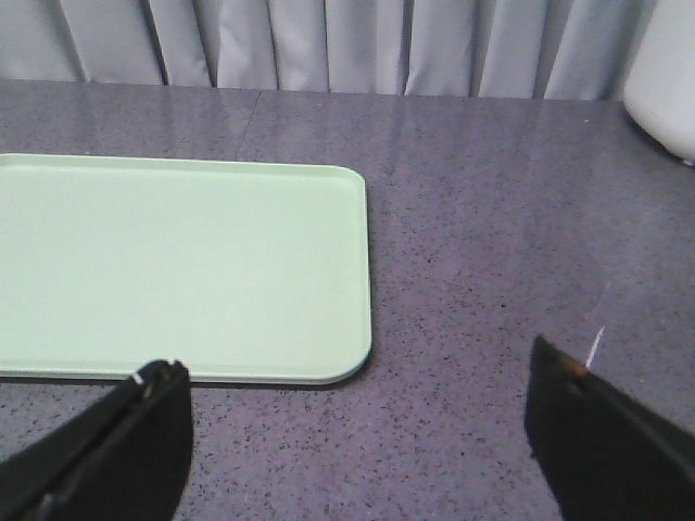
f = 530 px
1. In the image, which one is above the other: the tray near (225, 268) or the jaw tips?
the tray near (225, 268)
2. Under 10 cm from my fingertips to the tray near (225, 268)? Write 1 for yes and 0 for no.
0
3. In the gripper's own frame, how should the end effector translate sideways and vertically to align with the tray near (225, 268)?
left by 9.7 cm and down by 8.9 cm
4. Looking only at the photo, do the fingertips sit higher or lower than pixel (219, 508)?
higher
